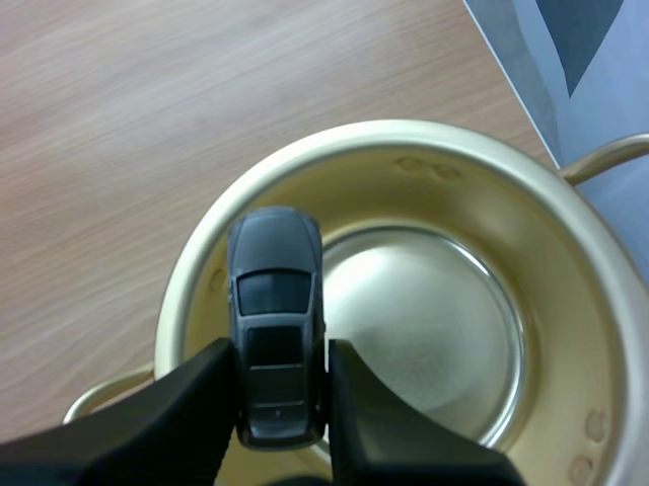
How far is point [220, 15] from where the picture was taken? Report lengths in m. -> 0.270 meters.
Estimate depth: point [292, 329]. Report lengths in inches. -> 4.1 inches.
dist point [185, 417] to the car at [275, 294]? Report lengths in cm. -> 3.8 centimeters.
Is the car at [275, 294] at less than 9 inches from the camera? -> Yes.
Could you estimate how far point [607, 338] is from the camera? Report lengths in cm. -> 11.6 centimeters.
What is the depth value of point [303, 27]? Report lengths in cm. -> 25.1 centimeters.
